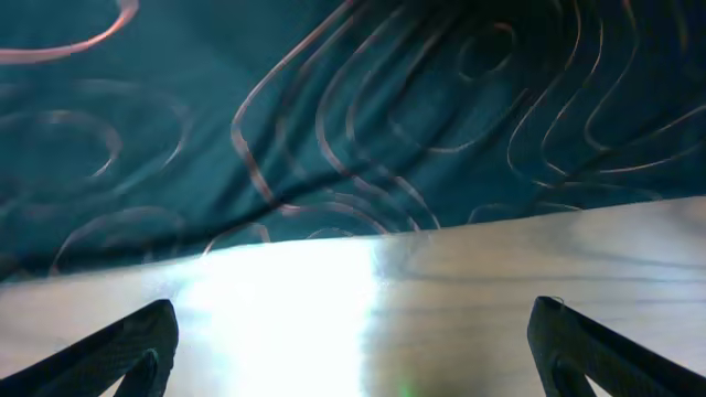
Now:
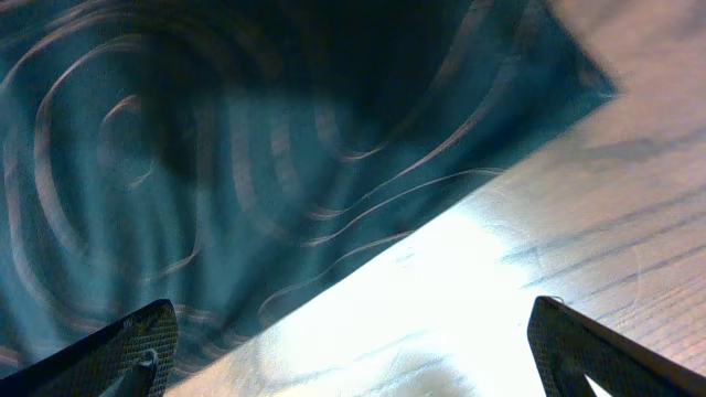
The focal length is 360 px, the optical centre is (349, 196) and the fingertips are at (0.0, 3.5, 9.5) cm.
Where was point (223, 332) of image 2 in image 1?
[430, 214]
